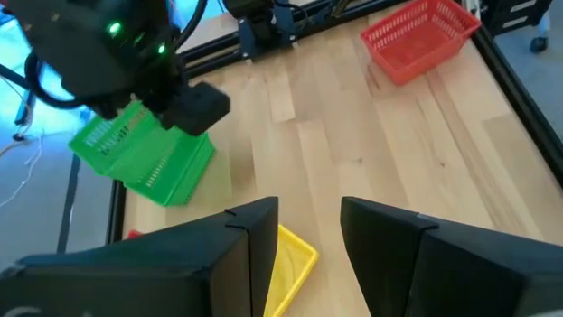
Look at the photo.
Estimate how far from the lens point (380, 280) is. roughly 0.078 meters
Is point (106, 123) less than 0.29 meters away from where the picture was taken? no
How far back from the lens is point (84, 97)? roughly 0.269 meters
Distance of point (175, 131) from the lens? roughly 0.535 meters
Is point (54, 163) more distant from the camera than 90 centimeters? yes
